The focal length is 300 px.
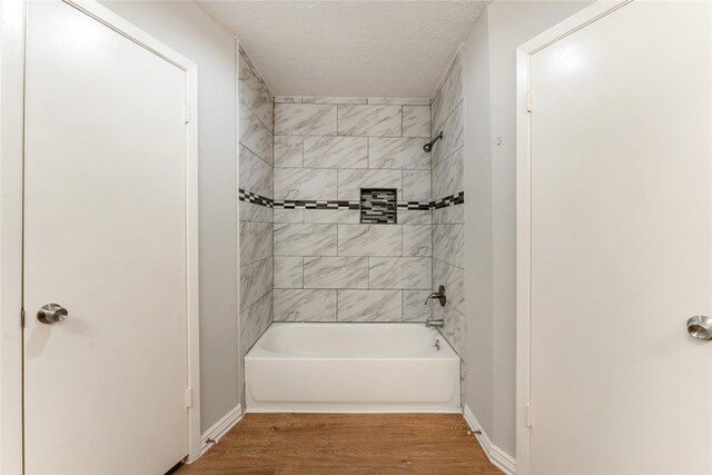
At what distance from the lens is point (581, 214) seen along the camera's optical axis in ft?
3.86

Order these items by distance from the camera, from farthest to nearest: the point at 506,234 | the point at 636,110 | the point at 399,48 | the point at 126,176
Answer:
the point at 399,48
the point at 506,234
the point at 126,176
the point at 636,110

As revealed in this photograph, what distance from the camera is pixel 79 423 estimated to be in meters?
1.09

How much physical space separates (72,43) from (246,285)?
1459 millimetres

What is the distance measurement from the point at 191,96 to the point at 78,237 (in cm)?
88

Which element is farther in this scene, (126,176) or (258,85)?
(258,85)

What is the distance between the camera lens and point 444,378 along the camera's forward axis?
200 cm

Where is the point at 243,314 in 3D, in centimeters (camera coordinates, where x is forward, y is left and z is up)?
(200, 76, -52)

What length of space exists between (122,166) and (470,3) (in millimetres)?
1874

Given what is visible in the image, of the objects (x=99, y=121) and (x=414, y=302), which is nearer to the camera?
(x=99, y=121)

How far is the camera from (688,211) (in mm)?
911

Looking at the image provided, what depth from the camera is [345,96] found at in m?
2.74

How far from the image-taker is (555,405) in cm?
129

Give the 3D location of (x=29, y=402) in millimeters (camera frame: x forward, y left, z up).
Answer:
(956, 1052, -530)

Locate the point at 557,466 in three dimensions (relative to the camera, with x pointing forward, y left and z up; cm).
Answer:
(128, -87, -99)

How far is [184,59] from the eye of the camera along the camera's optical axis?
4.90 feet

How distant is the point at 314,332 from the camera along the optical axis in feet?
8.84

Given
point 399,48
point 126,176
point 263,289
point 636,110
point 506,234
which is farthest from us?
point 263,289

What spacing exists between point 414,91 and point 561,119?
5.37 feet

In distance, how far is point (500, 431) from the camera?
1539 millimetres

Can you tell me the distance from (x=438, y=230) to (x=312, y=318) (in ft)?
4.60

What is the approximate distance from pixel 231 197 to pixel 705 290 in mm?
2094
